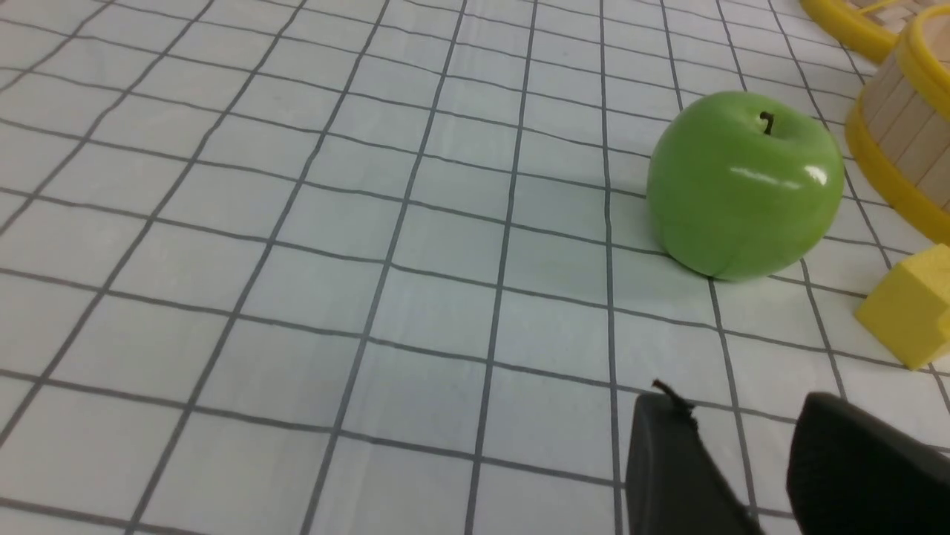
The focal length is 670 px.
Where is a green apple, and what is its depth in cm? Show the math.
Pixel: (747, 166)
Edges: (654, 150), (829, 226)
Apparent span = sqrt((829 - 654)^2 + (226 - 150)^2) = 191 px
Physical span ≈ 7.6 cm
Depth = focal length * physical span / apparent span = 670 * 7.6 / 191 = 26.7 cm
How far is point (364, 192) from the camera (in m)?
0.30
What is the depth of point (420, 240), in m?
0.29
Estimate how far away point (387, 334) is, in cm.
25.0
